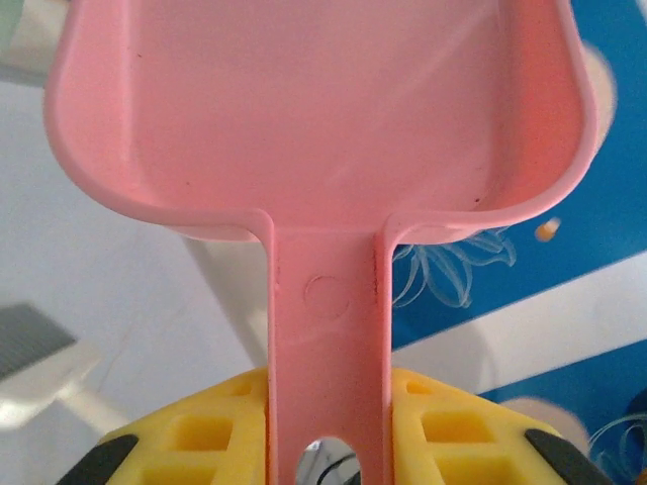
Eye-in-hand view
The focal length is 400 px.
Is the camera closer to the spot at pixel x=242, y=455 than to the spot at pixel x=195, y=199? (yes/no)
=> yes
distance from camera to the spot at pixel x=596, y=433?
=> approximately 0.629 metres
how far away is the spot at pixel x=523, y=62 from the camera in this shot
=> approximately 0.118 metres
Guess how far the spot at pixel x=467, y=184 is from the lens.
=> approximately 0.119 metres
Say the depth of the spot at pixel x=401, y=459.
=> approximately 0.063 metres
How far does the camera sit from the spot at pixel x=224, y=334?
=> approximately 0.679 metres
Based on this photo, what's the distance between the spot at pixel x=596, y=433 and the spot at pixel x=401, y=459?
=> approximately 0.758 metres
